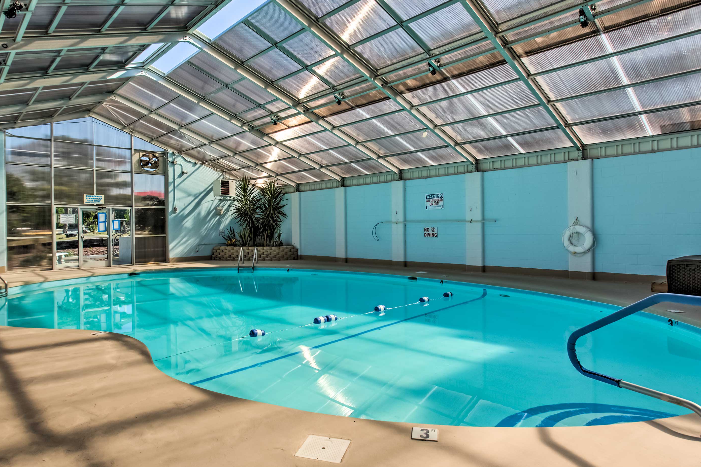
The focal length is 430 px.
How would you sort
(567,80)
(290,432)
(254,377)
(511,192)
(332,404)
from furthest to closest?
(511,192) → (567,80) → (254,377) → (332,404) → (290,432)

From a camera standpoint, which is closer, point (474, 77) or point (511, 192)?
point (474, 77)

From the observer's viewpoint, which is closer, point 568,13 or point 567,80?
point 568,13

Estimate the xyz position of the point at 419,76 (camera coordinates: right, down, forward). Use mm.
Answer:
(1382, -3223, 8912)

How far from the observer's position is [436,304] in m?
8.25

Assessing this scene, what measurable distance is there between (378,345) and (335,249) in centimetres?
984

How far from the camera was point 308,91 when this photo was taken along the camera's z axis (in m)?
10.0

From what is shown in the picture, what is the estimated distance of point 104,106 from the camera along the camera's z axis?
12.4m

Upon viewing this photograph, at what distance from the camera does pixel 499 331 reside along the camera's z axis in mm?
6321

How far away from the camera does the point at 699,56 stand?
717 cm

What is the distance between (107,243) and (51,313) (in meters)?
6.69

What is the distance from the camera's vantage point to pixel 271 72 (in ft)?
31.4

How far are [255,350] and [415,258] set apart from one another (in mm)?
8561

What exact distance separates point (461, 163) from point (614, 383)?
9777 millimetres

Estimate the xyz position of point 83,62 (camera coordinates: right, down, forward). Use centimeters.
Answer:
(-547, -349, 845)

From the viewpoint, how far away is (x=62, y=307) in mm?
7881

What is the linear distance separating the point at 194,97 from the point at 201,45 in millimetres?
2676

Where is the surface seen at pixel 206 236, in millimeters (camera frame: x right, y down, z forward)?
(-5443, 103, 15844)

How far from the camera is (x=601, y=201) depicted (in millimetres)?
9867

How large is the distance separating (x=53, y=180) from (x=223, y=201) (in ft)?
18.6

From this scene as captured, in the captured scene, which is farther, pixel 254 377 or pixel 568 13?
pixel 568 13

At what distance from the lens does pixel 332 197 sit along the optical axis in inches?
606

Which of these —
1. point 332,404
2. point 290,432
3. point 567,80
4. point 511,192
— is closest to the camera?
point 290,432
